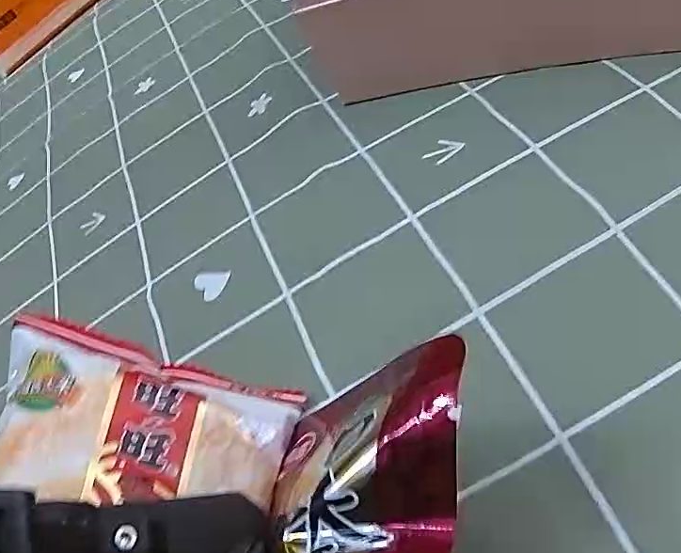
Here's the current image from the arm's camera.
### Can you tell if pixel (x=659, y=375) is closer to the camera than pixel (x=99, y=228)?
yes

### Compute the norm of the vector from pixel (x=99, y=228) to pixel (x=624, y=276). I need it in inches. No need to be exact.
10

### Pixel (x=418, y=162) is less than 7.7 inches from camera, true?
no

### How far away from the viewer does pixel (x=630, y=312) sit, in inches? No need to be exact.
7

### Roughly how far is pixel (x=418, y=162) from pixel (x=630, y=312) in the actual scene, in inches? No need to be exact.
4

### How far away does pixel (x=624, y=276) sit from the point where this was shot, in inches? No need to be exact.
8

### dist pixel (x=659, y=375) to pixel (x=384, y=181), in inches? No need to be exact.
5

